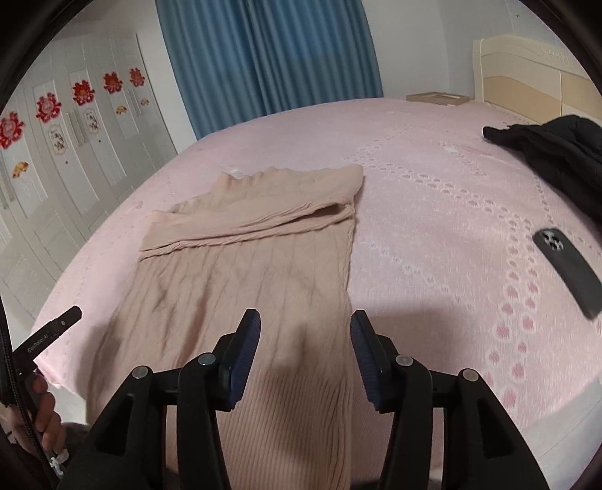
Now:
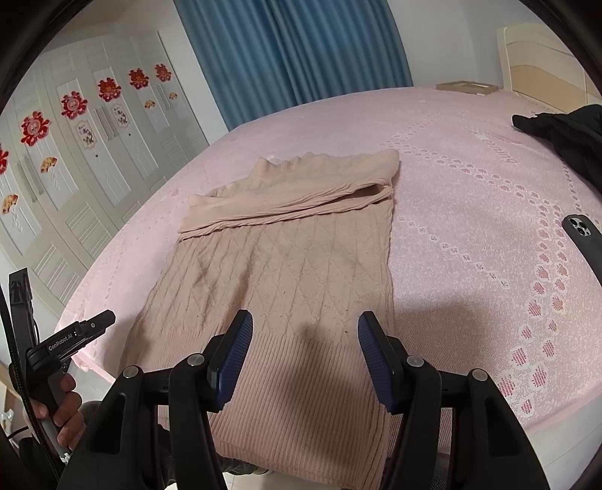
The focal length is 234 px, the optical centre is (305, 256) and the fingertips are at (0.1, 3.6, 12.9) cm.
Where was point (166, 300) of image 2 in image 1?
[128, 324]
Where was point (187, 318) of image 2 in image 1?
[147, 345]
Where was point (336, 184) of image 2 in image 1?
[296, 203]
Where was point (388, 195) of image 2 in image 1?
[349, 215]
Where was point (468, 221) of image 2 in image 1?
[433, 240]
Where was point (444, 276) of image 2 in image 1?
[406, 301]
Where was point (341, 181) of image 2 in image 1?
[302, 199]
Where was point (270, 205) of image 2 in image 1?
[229, 224]
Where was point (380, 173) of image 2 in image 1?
[341, 191]
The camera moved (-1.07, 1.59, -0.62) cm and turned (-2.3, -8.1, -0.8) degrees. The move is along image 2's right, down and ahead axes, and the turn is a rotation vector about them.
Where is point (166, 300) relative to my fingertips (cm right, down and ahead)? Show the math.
Same point in image 1: (128, 324)
Lens distortion: too large to triangulate
Estimated depth ≈ 26.5 cm
Right of the camera ≈ -18.3 cm
Down from the camera ≈ 5.8 cm
Offset = (right, down, depth) − fingertips = (-18.3, 5.8, 26.5) − (0.1, 3.6, 12.9) = (-18.4, 2.2, 13.6) cm
Between the fingers? no
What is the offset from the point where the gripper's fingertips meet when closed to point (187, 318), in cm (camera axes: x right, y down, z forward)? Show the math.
Same point in image 1: (147, 345)
Lens distortion: too large to triangulate
Estimated depth ≈ 22.5 cm
Right of the camera ≈ -12.9 cm
Down from the camera ≈ 6.8 cm
Offset = (right, down, depth) − fingertips = (-12.9, 6.8, 22.5) − (0.1, 3.6, 12.9) = (-13.0, 3.2, 9.6) cm
Between the fingers? no
